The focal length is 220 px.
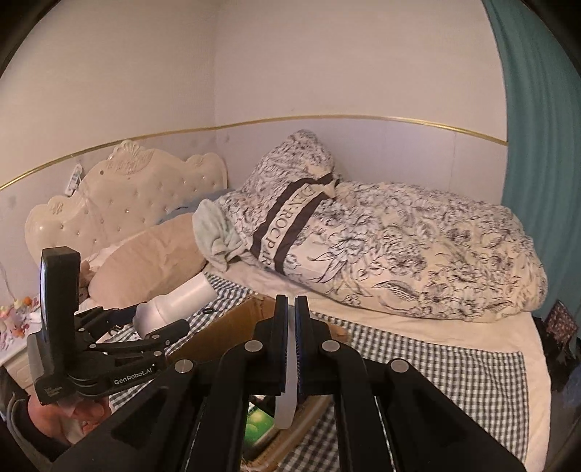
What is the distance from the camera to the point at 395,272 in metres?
0.549

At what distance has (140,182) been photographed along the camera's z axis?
44.73 inches

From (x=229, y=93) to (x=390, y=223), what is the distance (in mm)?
1602

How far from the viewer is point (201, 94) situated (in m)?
1.434

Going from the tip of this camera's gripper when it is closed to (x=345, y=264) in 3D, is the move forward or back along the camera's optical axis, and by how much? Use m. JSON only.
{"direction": "forward", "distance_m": 0.468}

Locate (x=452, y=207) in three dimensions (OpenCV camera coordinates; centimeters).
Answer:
(59.9, -13.3, 66.1)

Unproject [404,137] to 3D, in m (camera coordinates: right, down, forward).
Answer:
(0.613, -0.569, 0.991)

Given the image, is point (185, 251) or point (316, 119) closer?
point (185, 251)

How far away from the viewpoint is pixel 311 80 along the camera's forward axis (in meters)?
1.115

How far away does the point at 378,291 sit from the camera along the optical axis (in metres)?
0.555

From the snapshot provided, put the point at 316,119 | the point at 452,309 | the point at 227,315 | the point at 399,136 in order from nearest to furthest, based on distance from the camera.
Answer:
1. the point at 227,315
2. the point at 452,309
3. the point at 399,136
4. the point at 316,119

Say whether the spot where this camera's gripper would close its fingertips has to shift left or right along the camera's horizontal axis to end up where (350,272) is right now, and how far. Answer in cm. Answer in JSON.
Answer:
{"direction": "right", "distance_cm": 16.1}

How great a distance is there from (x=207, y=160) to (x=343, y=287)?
4.871 feet

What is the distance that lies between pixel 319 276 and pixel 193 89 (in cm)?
174.2

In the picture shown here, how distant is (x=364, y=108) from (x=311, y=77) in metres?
0.393

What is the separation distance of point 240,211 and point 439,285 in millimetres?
680

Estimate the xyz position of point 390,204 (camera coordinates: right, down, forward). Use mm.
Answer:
(340, -133, 696)

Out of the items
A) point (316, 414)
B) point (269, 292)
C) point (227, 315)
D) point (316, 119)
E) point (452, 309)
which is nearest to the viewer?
point (316, 414)

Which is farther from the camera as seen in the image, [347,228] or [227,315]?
[347,228]

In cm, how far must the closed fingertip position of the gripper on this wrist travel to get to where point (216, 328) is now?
32.3

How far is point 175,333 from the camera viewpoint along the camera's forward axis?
182 mm

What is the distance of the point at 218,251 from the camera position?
789 mm

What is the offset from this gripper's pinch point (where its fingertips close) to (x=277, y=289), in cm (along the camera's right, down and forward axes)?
(-4.2, 11.4, 59.5)

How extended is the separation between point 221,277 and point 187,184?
0.985 metres

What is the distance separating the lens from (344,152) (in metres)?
1.209

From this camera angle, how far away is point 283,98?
49.69 inches

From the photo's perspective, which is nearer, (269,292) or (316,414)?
(316,414)
